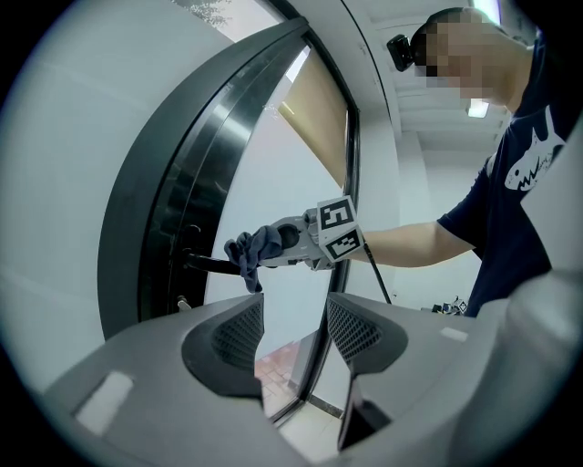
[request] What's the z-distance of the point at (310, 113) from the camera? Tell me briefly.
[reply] From the viewpoint of this photo, the point at (310, 113) is 47.0 centimetres away.
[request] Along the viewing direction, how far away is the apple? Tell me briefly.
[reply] I can't tell, because I don't see any apple.
